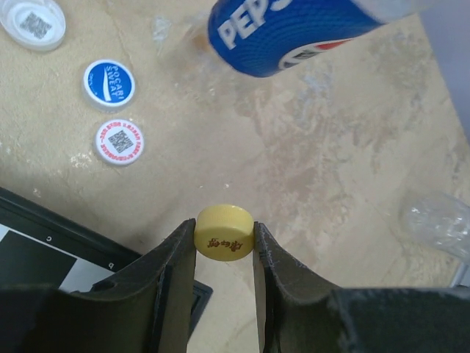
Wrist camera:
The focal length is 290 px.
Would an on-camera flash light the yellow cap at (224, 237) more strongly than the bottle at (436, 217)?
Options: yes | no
yes
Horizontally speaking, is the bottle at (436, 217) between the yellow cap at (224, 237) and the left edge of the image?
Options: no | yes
no
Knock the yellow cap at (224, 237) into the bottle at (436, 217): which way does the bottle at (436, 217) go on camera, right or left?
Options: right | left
right
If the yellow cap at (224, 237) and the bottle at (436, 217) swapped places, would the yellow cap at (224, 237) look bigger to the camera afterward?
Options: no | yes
no
